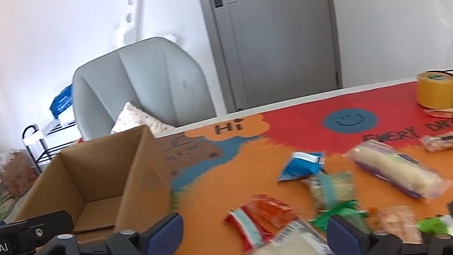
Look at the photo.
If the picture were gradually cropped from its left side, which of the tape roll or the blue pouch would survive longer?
the tape roll
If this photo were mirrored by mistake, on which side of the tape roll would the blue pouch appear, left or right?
right
